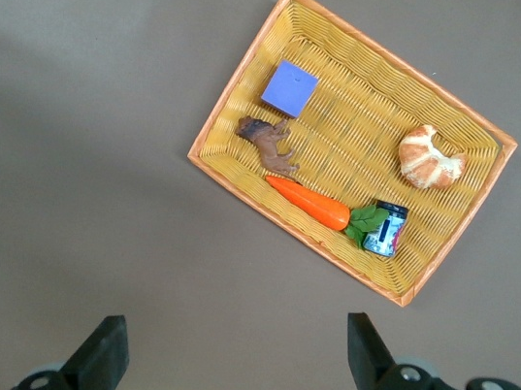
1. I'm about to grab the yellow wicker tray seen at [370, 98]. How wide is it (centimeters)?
About 39.2 cm
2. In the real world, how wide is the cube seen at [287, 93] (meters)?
About 0.060 m
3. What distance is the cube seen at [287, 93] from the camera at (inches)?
About 20.7 in
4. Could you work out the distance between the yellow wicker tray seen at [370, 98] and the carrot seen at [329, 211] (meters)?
About 0.186 m
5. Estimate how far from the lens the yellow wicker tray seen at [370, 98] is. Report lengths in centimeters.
About 58.1 cm
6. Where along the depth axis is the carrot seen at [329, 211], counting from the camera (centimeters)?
About 56.6 cm
